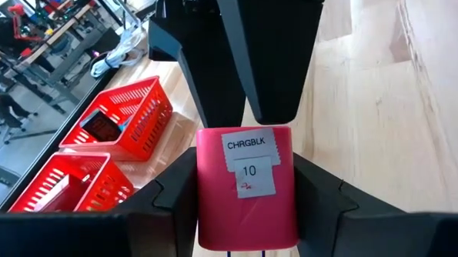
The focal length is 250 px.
1. Give me the fingertip distance to the red-pink charger block at pixel (246,188).
About 3 cm.
